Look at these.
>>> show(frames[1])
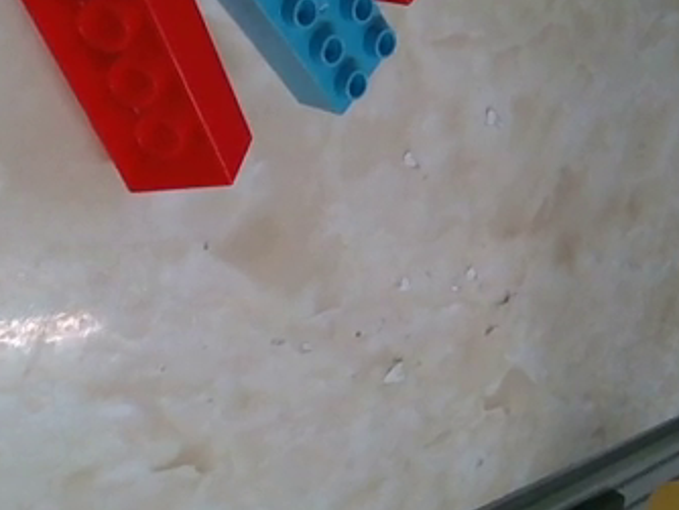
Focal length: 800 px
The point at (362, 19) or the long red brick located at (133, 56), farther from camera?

point at (362, 19)

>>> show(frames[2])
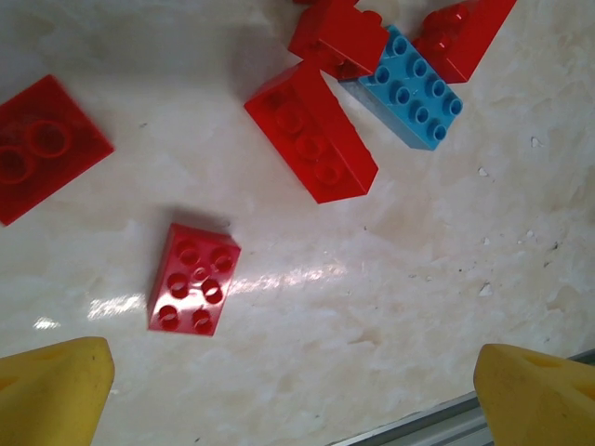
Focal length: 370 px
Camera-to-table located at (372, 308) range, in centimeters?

24.3

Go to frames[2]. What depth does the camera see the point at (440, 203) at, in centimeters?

24.1

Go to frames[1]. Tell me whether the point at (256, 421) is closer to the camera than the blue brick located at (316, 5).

No.

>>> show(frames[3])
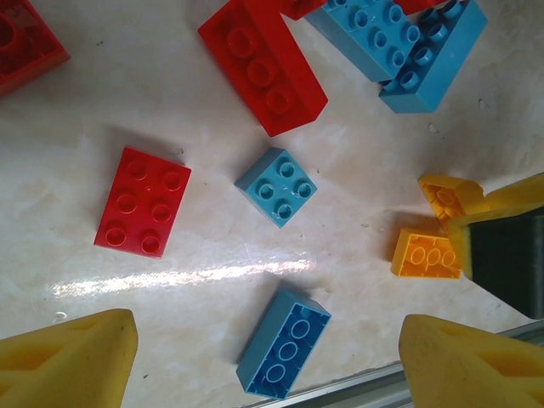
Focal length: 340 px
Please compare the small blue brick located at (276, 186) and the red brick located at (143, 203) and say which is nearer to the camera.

red brick

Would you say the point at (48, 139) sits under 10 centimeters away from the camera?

No.

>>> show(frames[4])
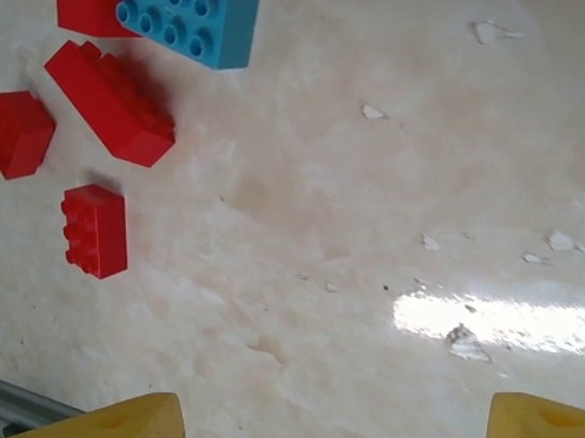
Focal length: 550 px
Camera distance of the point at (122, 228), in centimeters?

33.0

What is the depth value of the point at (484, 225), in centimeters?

18.9

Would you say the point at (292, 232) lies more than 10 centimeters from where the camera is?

Yes.

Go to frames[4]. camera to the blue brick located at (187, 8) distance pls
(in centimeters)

22.5

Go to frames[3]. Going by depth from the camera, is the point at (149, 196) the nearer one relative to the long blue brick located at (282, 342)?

Yes.

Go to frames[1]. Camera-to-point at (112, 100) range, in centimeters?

19.2

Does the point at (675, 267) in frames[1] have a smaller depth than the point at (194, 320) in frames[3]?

No.

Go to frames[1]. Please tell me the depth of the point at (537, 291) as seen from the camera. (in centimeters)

42.5

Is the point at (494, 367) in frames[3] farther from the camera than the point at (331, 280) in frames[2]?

No.

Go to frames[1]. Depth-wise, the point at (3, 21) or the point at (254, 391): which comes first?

point at (3, 21)

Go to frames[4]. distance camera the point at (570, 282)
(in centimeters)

17.5

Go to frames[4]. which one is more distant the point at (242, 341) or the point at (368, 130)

point at (242, 341)

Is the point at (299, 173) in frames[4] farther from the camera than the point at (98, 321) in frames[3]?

Yes.

